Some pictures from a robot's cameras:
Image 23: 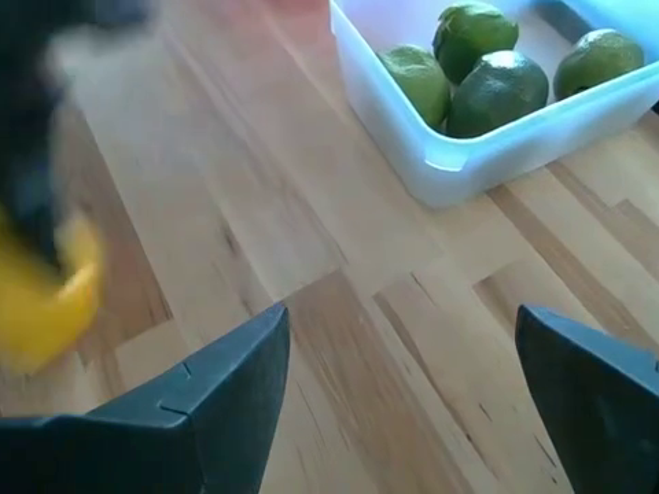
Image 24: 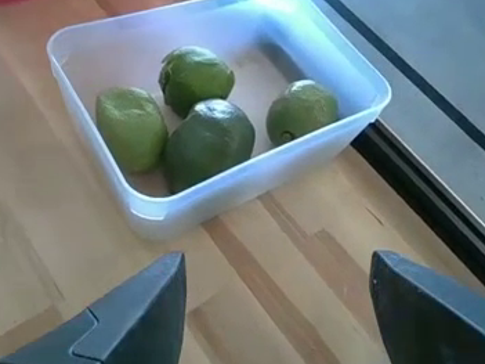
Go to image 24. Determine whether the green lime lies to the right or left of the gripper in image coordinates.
left
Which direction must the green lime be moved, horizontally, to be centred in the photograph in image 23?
left
